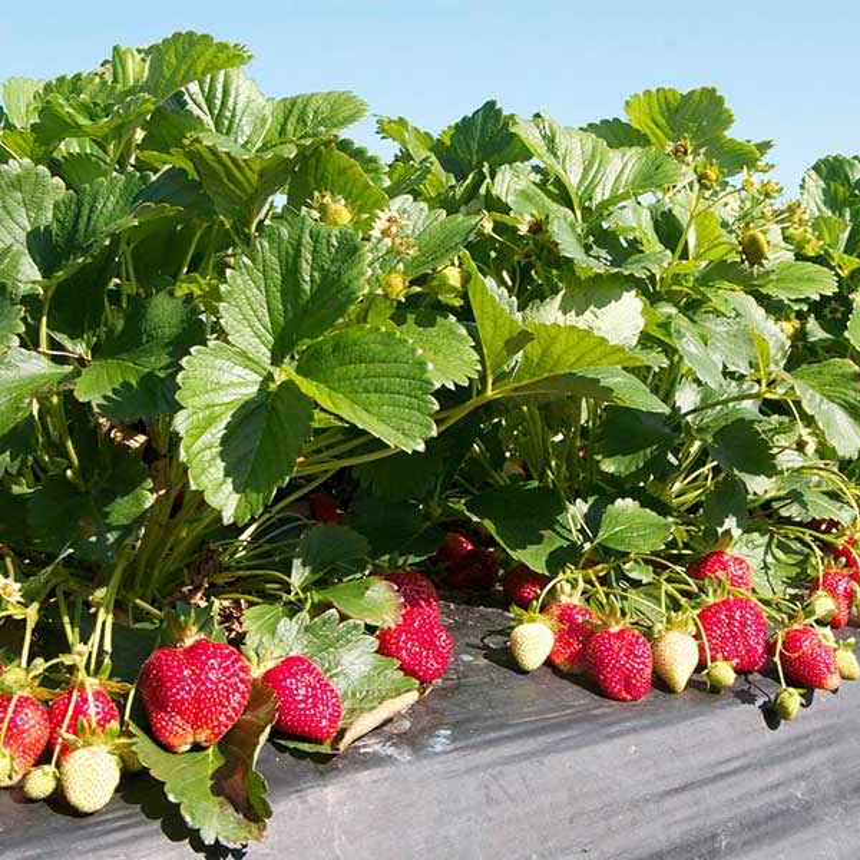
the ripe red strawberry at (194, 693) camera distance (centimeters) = 85.9
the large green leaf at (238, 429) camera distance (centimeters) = 84.8
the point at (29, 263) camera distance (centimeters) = 90.8
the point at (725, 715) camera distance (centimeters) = 104.9
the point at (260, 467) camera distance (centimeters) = 84.2
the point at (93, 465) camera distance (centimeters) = 96.4
